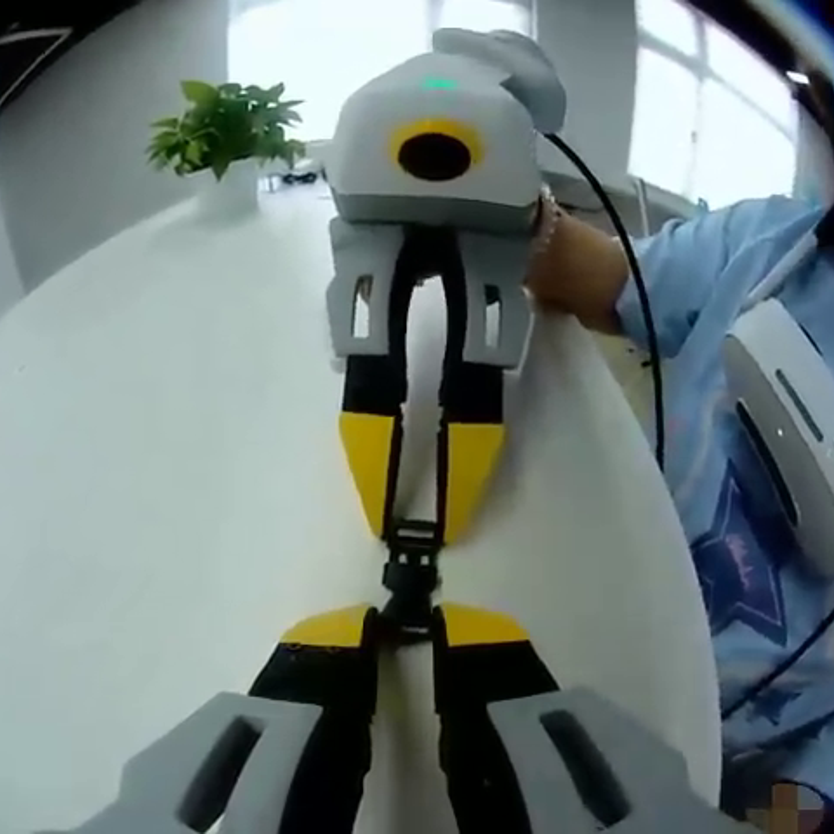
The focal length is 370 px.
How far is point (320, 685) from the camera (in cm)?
6.4
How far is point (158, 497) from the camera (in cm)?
15.6
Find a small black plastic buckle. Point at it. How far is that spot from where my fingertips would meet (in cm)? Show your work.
Where the fingertips would meet: pixel (385, 577), depth ≈ 12.4 cm
Small black plastic buckle: pixel (409, 574), depth ≈ 12.9 cm
Forward = object depth - fingertip depth = 12.9 - 12.4 = 0.5 cm
Right of the fingertips ≈ 0.9 cm
Down from the fingertips ≈ 0.1 cm
Straight-line distance = √(forward² + right² + down²) = √(0.5² + 0.9² + 0.1²) = 1.0 cm
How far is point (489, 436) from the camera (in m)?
0.14
